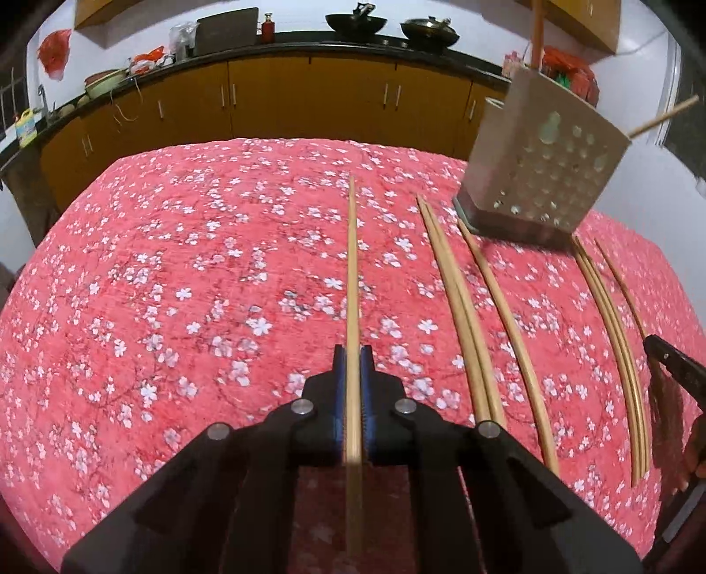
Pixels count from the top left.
Which of these two is further from the camera: the surface at x=545, y=451, the table at pixel x=176, y=264?
table at pixel x=176, y=264
From the viewpoint of this shot, is the long wooden chopstick at pixel x=351, y=274 under 100 mm away? Yes or no?
No
Estimate the distance from the camera to the beige perforated utensil holder at pixel x=547, y=163. Give it in millimetres.
147
Give the depth of the surface at x=292, y=106 relative to the camera. Give it in millimetres.
1022
